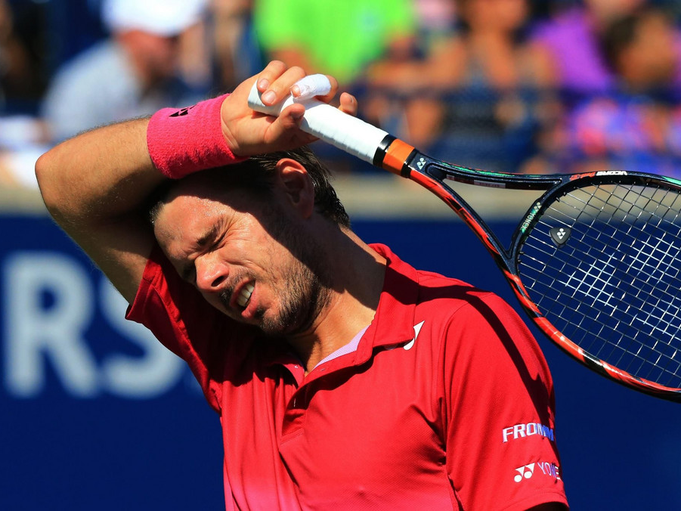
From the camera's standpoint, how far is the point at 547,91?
1297 cm

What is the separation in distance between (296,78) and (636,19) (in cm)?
884

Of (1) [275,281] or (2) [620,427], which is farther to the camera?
(2) [620,427]

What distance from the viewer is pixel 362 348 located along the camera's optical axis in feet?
16.4

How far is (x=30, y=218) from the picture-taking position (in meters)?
11.1

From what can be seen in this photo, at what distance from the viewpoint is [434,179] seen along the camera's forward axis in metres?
5.25

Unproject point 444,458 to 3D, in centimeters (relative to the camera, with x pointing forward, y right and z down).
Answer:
(474, 23, 44)

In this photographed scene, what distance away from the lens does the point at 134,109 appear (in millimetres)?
12010

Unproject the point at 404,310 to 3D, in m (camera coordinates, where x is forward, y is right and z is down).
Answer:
(5.08, 0.15, 0.13)

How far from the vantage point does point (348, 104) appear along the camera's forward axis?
16.8 ft

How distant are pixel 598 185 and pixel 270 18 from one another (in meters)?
7.03

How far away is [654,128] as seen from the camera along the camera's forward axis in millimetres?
13226

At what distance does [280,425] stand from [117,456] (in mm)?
5731

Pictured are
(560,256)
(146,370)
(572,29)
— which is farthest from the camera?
(572,29)

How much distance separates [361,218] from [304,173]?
244 inches

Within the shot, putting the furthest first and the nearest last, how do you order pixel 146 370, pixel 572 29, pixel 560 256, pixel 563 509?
pixel 572 29, pixel 146 370, pixel 560 256, pixel 563 509

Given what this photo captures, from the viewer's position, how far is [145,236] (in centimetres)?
566

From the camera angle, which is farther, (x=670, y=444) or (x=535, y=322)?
(x=670, y=444)

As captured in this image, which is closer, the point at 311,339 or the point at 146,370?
the point at 311,339

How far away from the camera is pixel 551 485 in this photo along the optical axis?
460cm

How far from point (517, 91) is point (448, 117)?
472 mm

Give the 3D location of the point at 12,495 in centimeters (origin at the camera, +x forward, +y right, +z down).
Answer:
(1062, -160, 117)

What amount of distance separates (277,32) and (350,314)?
7.17m
